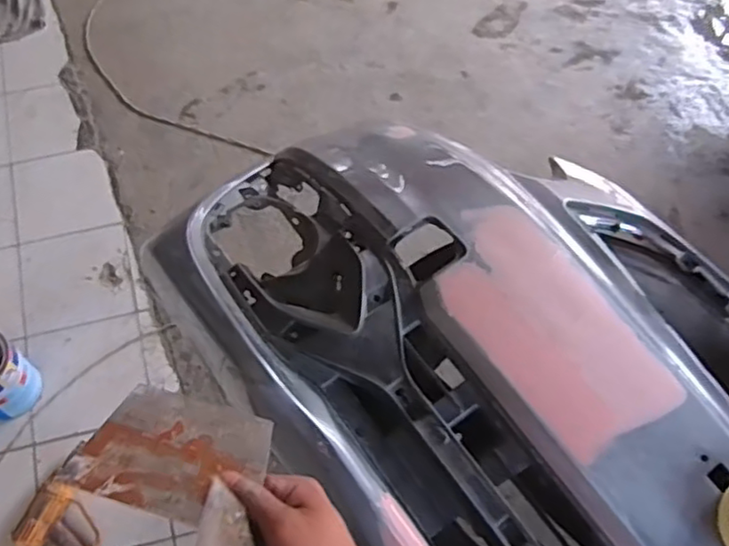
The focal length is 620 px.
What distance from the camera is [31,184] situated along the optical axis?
1.888m

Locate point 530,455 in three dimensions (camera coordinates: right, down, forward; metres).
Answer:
(0.168, 0.188, 0.649)

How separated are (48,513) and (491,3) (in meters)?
2.244

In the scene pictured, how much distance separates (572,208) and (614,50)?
5.900ft

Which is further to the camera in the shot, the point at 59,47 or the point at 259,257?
the point at 59,47

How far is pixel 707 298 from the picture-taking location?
2.649ft

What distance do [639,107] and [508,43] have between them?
0.497m

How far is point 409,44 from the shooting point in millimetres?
2315

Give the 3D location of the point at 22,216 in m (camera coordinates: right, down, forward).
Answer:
(-1.057, -0.177, 1.835)

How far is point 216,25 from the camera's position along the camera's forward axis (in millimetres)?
2299

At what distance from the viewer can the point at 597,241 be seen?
80.7 centimetres

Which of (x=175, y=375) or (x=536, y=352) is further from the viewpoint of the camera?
(x=175, y=375)

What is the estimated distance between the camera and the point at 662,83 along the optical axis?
231.5 cm

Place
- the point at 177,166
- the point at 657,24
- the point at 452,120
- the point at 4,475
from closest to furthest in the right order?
the point at 4,475, the point at 177,166, the point at 452,120, the point at 657,24

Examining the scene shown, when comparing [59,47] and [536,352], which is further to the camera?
[59,47]

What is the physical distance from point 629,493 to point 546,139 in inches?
67.05

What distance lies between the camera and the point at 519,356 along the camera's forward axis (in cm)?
67.2

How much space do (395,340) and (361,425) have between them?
0.331ft

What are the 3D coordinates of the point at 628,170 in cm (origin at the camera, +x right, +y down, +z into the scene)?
(80.6, -31.1, 207.6)

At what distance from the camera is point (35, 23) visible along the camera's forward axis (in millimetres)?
2278

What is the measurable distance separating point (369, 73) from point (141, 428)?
1971mm

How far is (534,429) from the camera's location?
648 mm

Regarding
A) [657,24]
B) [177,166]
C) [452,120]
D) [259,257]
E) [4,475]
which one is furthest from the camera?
[657,24]
